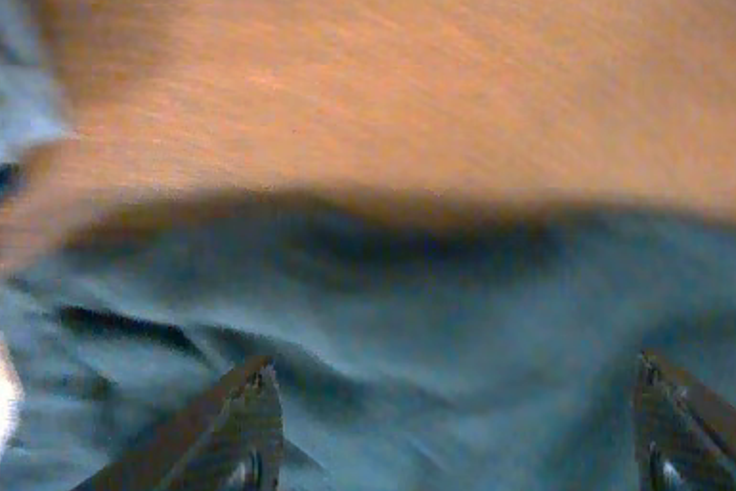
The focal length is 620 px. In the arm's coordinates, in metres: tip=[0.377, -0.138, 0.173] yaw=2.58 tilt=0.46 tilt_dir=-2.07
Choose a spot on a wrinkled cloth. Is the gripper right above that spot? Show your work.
Wrinkled cloth: pixel (452, 339)
Spot straight below the gripper: (469, 243)
Offset right in the image ≈ -0.008 m
Offset up in the image ≈ -0.043 m
Image right, in the arm's axes = (cos(yaw), sin(yaw)) = (cos(2.58), sin(2.58)) = (-0.846, 0.533)
Image up, in the arm's axes = (-sin(yaw), cos(yaw)) = (-0.533, -0.846)
Move = offset right × image right + offset up × image up = -0.008 × (-0.846, 0.533) + (-0.043) × (-0.533, -0.846) = (0.030, 0.032) m
New position = tip + move = (0.377, -0.138) + (0.030, 0.032) = (0.407, -0.106) m
Length of the move = √(0.030² + 0.032²) = 0.044 m
Lined up (within 0.02 m)? 0.044 ≥ 0.02, so no
